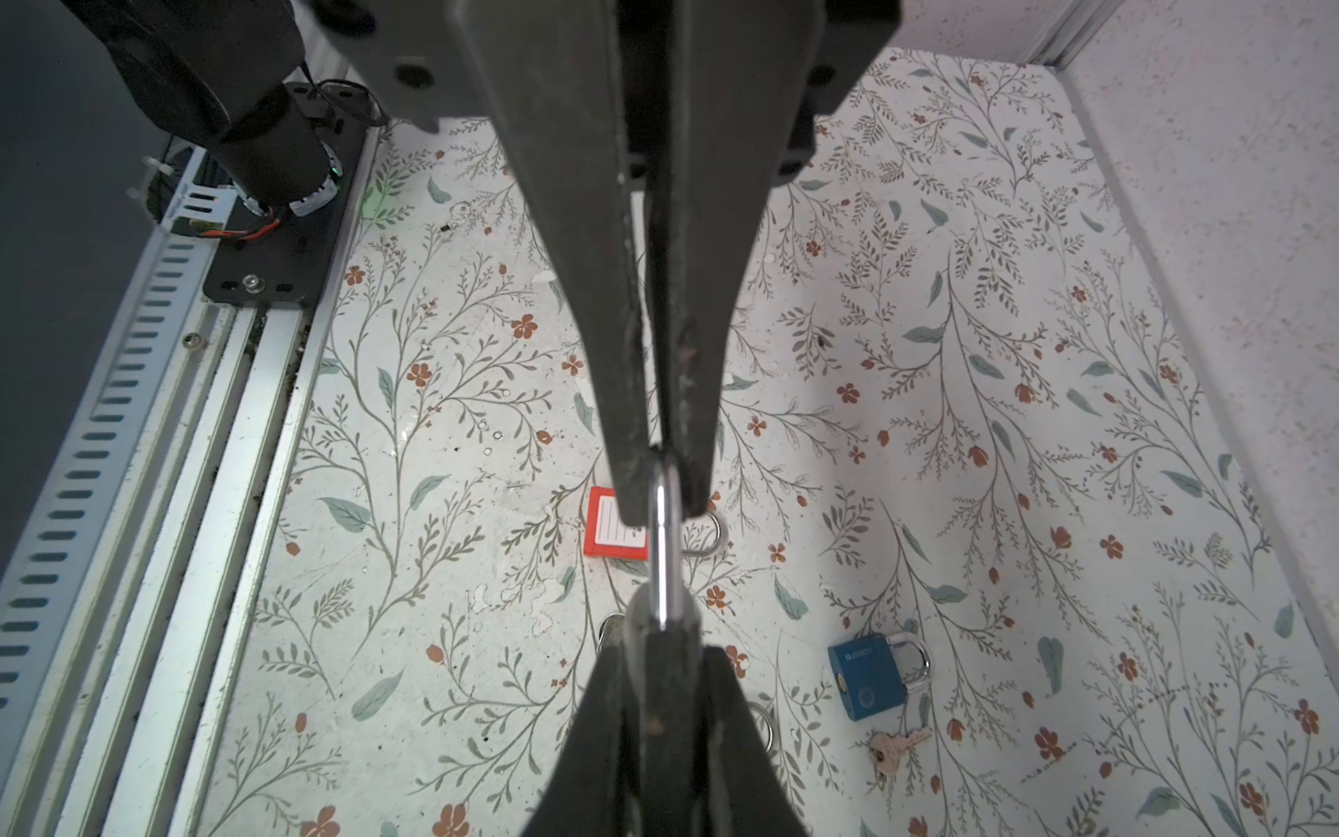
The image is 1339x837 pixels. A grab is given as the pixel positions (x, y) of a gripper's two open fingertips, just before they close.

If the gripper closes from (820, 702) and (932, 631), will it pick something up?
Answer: Yes

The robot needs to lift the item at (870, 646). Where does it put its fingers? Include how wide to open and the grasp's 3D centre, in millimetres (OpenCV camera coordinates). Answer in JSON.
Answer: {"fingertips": [[858, 613], [902, 721]], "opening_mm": 59, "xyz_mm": [133, 152, 291]}

